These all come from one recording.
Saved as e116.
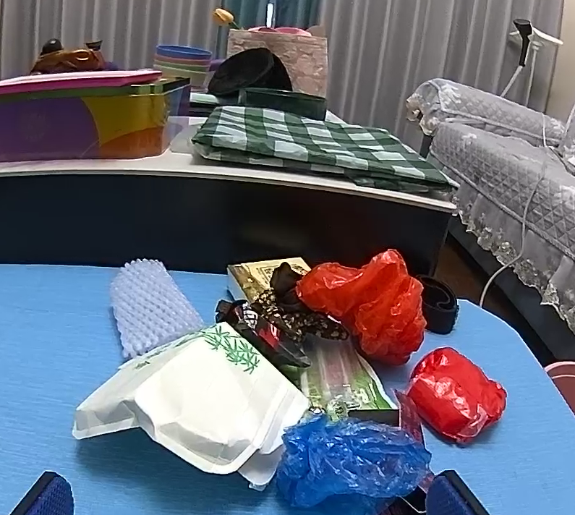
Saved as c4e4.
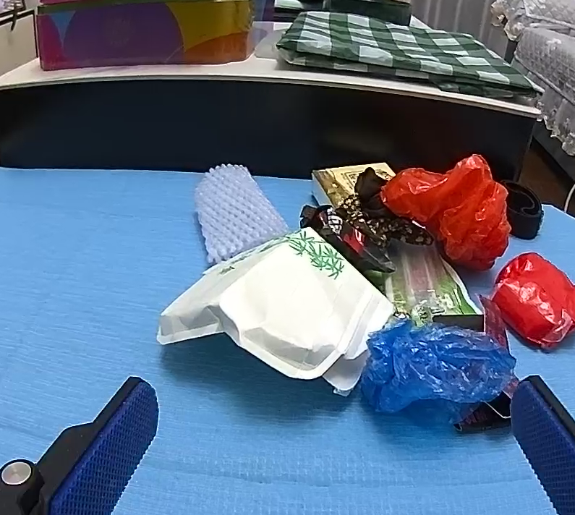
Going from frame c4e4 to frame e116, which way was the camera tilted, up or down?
Up.
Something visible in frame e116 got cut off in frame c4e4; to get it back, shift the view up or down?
Up.
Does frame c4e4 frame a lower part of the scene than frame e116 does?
Yes.
